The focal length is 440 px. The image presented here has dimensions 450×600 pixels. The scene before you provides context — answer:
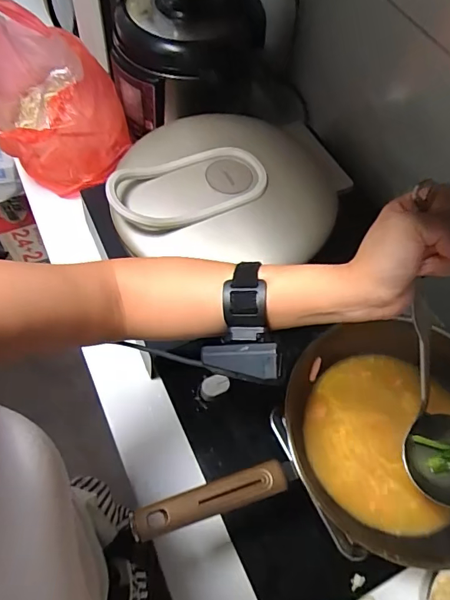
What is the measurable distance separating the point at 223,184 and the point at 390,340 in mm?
334

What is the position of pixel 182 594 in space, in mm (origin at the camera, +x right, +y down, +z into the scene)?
(-57, 391, 577)

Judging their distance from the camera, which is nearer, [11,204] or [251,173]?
[251,173]

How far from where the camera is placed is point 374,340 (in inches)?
25.53

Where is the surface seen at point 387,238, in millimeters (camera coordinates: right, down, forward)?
(120, -46, 332)

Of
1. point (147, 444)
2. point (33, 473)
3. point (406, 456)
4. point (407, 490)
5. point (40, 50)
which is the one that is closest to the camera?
point (33, 473)

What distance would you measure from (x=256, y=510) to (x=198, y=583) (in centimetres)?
12.1

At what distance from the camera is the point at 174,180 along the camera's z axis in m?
0.670

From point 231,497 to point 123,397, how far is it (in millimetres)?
273

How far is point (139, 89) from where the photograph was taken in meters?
0.859

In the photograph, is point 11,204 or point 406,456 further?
point 11,204

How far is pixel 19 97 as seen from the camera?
937 millimetres

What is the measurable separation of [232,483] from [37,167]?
68.6 cm

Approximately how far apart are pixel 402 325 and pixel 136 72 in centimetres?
65.3

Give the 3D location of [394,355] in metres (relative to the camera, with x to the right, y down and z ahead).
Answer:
(0.247, 0.081, 0.651)

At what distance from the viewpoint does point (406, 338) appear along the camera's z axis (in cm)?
63.8

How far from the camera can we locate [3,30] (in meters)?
0.815

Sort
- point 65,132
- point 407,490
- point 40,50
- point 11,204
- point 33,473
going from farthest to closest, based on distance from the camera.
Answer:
point 11,204, point 40,50, point 65,132, point 407,490, point 33,473

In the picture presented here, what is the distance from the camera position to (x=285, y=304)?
36.4 centimetres

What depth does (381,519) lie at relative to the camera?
1.820ft

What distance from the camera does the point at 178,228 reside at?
2.072ft

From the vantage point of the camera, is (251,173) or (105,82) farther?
(105,82)

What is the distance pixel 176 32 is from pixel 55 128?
29.2cm
